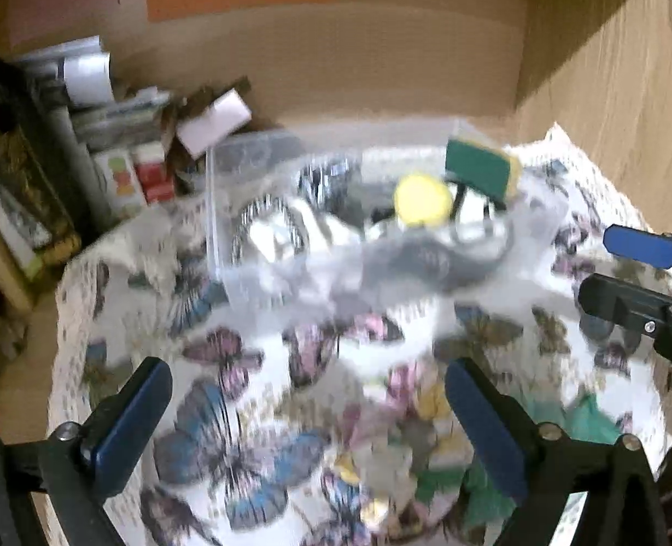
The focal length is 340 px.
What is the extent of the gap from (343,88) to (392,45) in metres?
0.089

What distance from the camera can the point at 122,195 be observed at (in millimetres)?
260

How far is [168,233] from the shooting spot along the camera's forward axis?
240 millimetres

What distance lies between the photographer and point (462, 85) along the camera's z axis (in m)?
0.415

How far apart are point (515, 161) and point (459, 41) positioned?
0.863 feet

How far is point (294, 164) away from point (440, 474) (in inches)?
11.28

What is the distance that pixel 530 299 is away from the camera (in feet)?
0.803

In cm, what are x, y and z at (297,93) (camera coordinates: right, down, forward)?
(-4.3, -21.6, 36.4)

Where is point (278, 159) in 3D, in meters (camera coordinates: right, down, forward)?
(-0.054, -0.107, 0.302)

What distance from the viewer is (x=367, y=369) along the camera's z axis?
7.98 inches

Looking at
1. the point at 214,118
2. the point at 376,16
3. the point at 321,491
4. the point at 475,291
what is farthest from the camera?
the point at 376,16

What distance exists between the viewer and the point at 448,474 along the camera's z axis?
0.138 m

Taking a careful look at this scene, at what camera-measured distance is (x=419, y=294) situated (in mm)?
235

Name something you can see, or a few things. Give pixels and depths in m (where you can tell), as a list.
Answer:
- dark wine bottle (7, 131)
- ball (421, 200): 0.252 m
- cloth (253, 405): 0.181 m

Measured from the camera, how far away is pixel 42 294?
0.241m

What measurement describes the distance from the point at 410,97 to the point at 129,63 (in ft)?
1.183

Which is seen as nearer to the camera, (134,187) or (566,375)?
(566,375)

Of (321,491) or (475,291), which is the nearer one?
(321,491)
